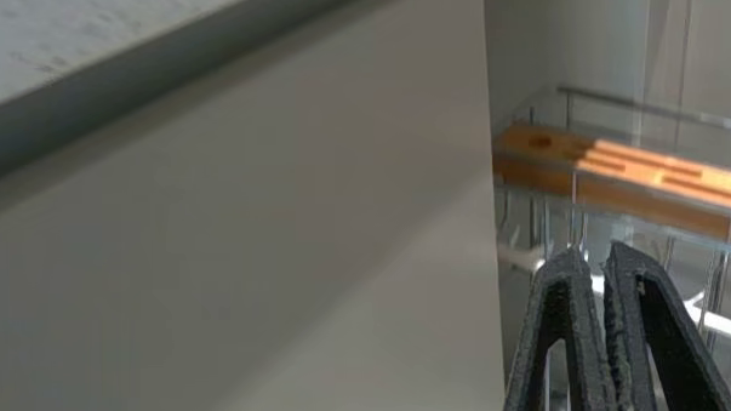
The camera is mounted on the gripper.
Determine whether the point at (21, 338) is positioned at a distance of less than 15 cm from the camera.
no
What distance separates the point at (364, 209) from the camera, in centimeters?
38 cm
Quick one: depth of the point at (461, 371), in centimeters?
50 cm
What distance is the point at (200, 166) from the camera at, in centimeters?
30 cm
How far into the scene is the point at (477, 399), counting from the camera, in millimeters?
533 mm
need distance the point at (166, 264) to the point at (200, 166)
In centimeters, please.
4 cm
